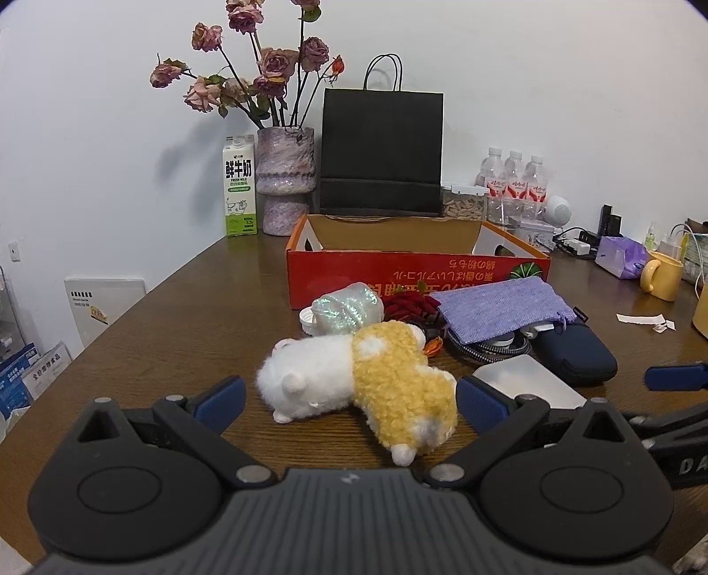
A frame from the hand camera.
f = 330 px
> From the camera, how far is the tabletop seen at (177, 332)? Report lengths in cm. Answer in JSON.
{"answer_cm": 33.1}
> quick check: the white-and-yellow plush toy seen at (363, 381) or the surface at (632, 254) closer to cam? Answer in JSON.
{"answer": "white-and-yellow plush toy seen at (363, 381)"}
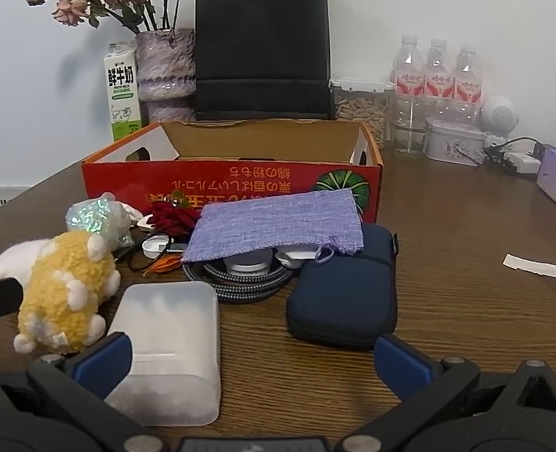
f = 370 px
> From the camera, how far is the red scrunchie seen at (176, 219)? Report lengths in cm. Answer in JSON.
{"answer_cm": 34.1}
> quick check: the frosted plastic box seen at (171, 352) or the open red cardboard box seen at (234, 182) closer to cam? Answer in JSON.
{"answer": "frosted plastic box"}
